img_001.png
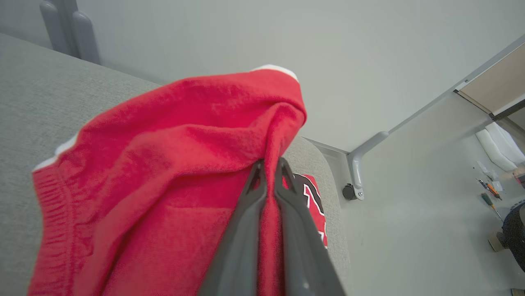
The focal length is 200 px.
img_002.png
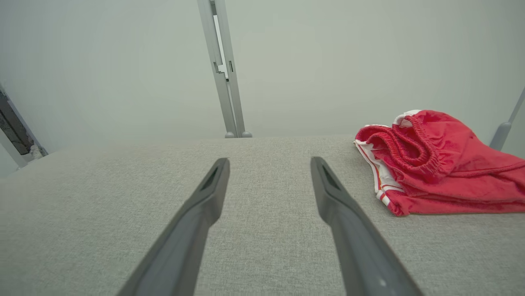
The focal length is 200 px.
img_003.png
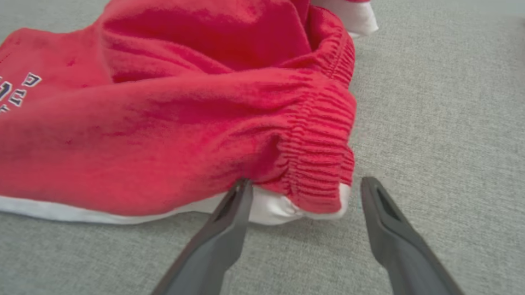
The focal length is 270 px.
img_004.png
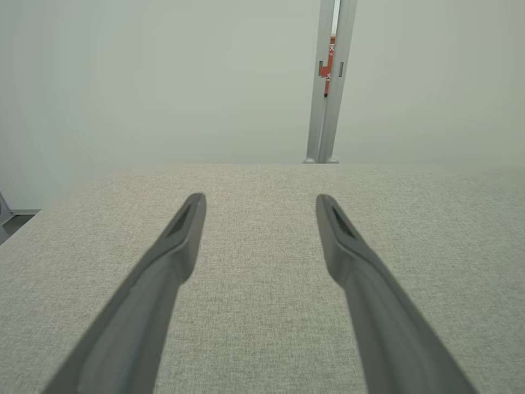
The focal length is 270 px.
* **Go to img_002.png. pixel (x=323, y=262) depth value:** 20 centimetres
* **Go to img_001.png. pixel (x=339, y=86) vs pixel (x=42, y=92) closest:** pixel (x=42, y=92)
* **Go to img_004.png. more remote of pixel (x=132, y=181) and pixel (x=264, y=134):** pixel (x=264, y=134)
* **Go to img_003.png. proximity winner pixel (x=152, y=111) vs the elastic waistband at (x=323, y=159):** the elastic waistband at (x=323, y=159)
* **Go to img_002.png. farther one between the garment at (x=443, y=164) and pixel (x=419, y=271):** the garment at (x=443, y=164)
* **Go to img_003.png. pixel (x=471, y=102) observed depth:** 17 centimetres
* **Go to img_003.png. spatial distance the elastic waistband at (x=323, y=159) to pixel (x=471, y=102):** 15 centimetres
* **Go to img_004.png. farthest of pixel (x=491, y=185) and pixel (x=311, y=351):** pixel (x=491, y=185)
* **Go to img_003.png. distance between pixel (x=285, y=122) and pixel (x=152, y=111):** 5 centimetres
